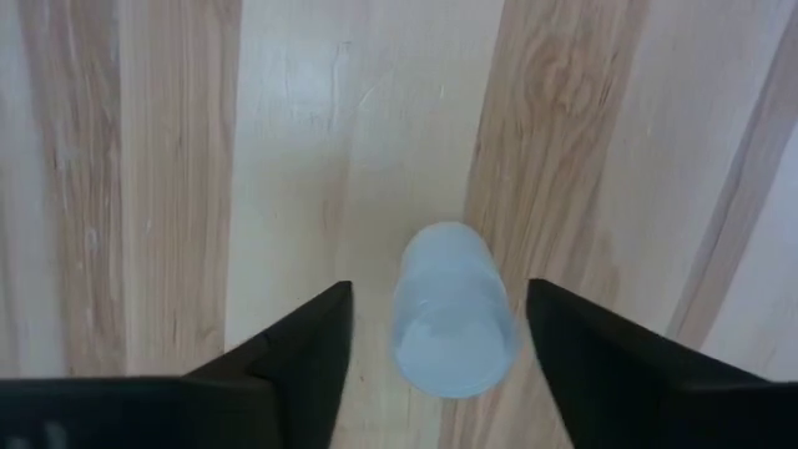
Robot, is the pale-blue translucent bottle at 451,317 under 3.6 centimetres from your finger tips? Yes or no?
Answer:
Yes.
